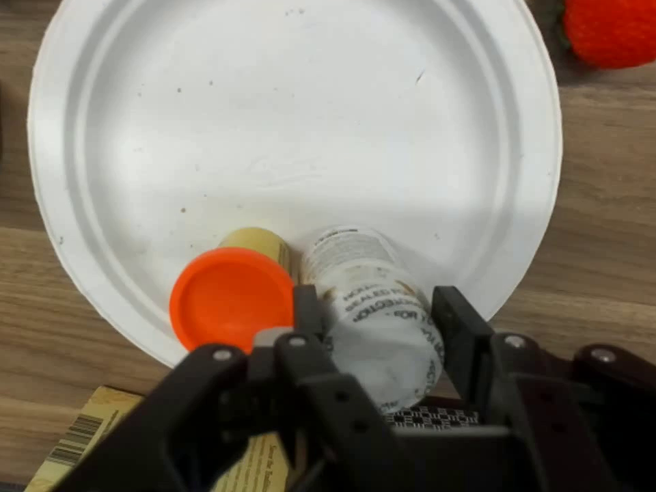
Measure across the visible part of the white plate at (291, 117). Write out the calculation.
Physical size ≈ 21.6 cm
Edges: (34, 182), (557, 182)
Size in pixels = 557 - 34 = 523 px
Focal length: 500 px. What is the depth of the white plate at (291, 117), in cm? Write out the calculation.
Distance = focal length · physical size / size in pixels = 500 · 21.6 / 523 = 20.7 cm
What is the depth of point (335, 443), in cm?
8.4
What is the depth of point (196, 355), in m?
0.118
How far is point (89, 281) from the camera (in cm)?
23.1
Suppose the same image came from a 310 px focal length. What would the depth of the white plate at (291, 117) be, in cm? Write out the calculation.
Distance = focal length · physical size / size in pixels = 310 · 21.6 / 523 = 12.8 cm
